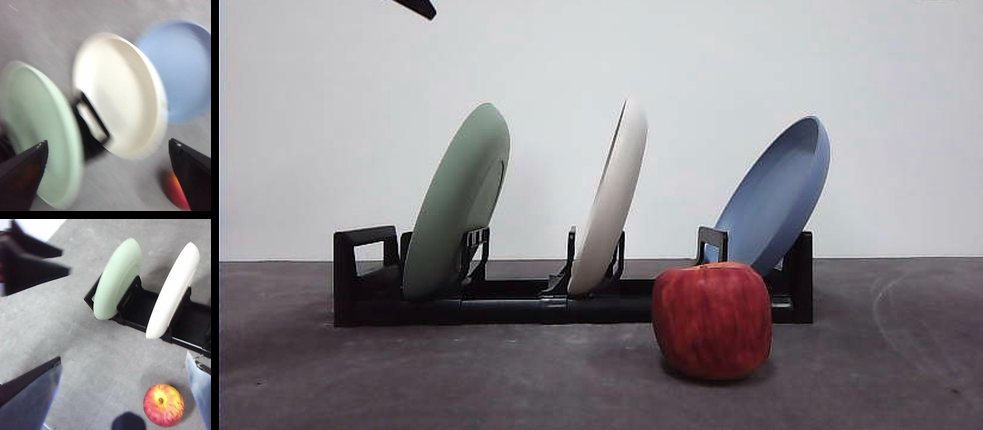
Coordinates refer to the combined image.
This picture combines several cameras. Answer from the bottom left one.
(1) Under 70 cm from my fingertips to the rack @ (x=196, y=322)?
Solution: yes
